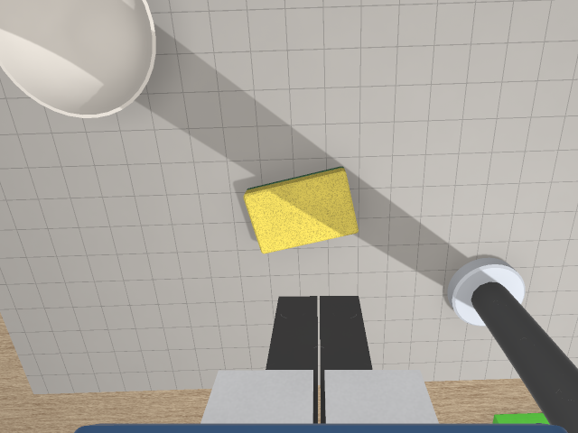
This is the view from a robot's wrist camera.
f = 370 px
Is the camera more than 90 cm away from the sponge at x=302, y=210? no
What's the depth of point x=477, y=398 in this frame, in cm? 165.5
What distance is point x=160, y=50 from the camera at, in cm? 37.7
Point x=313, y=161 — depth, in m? 0.408
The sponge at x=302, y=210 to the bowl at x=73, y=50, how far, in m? 0.277
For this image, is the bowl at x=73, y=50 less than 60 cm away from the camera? yes
